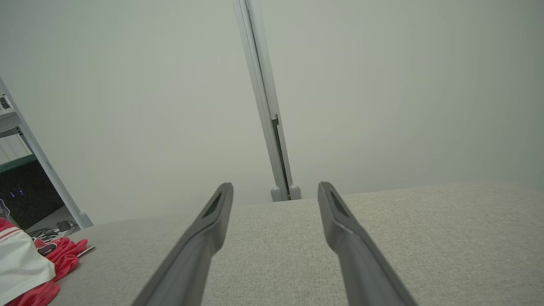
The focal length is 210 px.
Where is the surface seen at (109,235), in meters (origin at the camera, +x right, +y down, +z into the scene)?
(-0.371, 0.149, 0.472)

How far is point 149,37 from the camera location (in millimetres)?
643

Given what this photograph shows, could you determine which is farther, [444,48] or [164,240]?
[444,48]

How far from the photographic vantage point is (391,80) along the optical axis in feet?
1.967

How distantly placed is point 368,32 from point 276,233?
587 millimetres

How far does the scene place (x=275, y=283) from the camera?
0.255 metres

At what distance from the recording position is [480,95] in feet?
1.901

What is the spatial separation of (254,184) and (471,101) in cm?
73.1

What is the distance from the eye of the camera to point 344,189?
2.480ft

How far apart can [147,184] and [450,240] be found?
96.5cm

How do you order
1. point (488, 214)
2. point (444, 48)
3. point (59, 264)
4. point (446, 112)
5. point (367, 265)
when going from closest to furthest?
point (367, 265) → point (488, 214) → point (59, 264) → point (444, 48) → point (446, 112)

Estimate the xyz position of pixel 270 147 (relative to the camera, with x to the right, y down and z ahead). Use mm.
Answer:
(-6, -81, 740)

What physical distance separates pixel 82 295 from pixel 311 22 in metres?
0.764

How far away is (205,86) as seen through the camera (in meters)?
0.683

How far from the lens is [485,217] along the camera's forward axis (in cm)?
28.9

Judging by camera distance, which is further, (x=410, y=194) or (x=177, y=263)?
(x=410, y=194)

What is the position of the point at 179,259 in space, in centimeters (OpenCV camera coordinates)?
(-2.9, 2.8, 6.5)

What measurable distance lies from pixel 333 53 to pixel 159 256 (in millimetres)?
651

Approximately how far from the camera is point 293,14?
1.868ft

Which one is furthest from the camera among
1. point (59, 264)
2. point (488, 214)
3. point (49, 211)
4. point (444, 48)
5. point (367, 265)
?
point (49, 211)

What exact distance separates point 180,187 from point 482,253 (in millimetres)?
880

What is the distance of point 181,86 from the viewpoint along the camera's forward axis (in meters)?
0.693

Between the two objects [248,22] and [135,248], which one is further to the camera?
[248,22]
